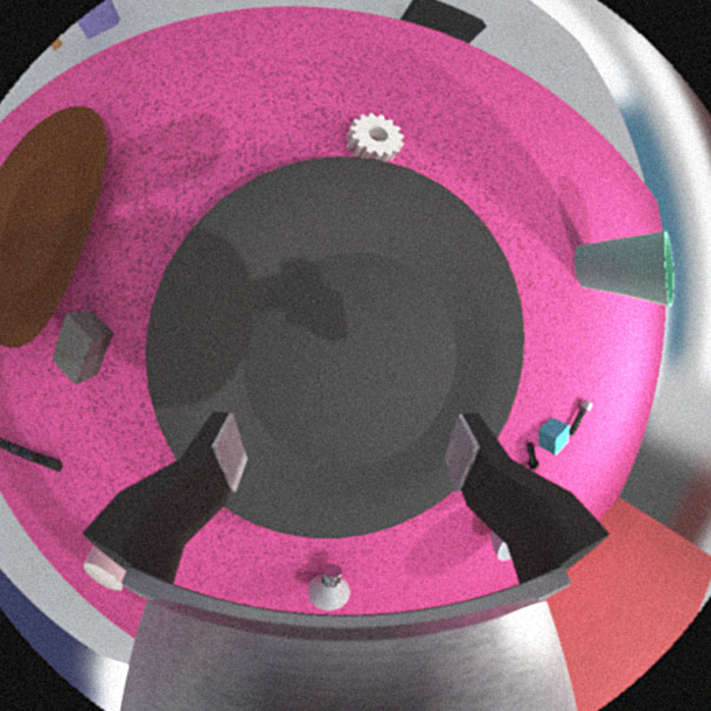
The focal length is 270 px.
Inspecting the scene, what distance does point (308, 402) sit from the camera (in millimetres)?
154

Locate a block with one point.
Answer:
(82, 346)

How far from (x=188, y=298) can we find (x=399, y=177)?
0.127 m

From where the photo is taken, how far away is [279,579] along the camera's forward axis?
0.184 meters

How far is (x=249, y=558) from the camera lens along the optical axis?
0.171 m

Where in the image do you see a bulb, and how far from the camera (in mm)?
(328,588), 166 mm

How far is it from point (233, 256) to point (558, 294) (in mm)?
273

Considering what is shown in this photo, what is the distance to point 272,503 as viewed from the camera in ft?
0.480

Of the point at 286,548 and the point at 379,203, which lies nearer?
the point at 379,203

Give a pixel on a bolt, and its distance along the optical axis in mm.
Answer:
(532,460), 230 mm

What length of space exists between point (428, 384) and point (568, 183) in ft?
0.933

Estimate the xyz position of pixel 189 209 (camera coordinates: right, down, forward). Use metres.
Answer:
(-0.093, -0.082, 0.116)

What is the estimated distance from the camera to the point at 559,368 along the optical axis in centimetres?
22.6

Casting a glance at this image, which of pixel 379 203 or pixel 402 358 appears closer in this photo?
pixel 379 203

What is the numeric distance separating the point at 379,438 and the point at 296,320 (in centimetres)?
9.3

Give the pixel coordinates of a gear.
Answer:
[376, 131]

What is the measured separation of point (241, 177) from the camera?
120 millimetres

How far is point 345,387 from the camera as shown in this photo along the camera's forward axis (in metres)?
0.158

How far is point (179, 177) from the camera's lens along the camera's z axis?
4.28 inches

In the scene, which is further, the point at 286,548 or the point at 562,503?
the point at 286,548

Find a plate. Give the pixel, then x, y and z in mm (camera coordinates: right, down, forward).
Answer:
[337,341], at (-10, -8, 151)

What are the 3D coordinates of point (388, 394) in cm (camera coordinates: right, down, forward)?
(2.1, 2.5, 16.7)

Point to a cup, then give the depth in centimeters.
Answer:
[628, 267], 14.3 centimeters
